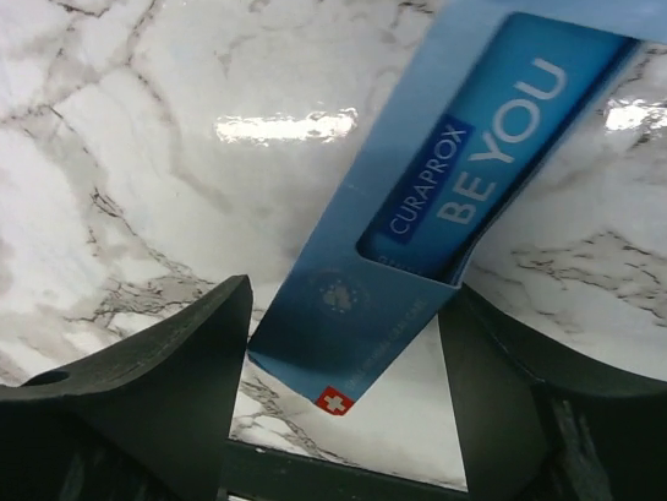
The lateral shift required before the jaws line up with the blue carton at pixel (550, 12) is 42 millimeters to the right.
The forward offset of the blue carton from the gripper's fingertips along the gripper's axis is 7 millimeters.
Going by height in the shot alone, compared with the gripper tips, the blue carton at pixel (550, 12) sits higher.
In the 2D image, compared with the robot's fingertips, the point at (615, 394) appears lower.
